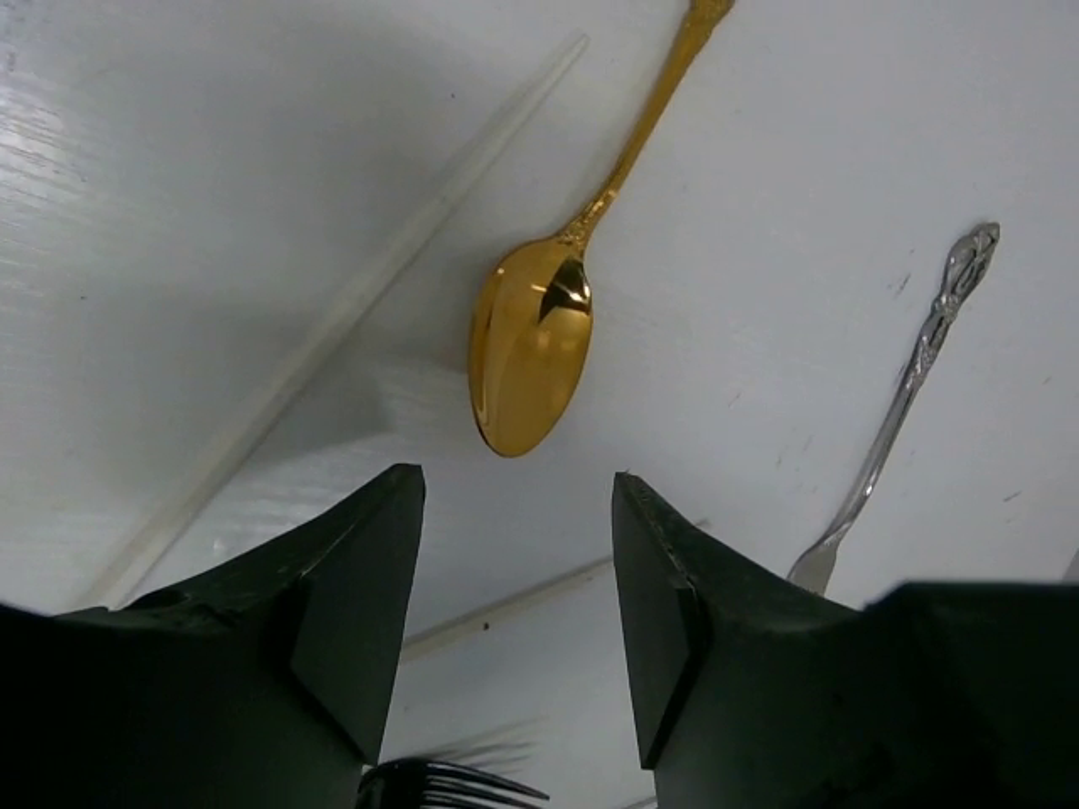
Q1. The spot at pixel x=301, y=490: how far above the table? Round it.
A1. 0 centimetres

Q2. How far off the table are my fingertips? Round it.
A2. 3 centimetres

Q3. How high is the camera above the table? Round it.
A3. 15 centimetres

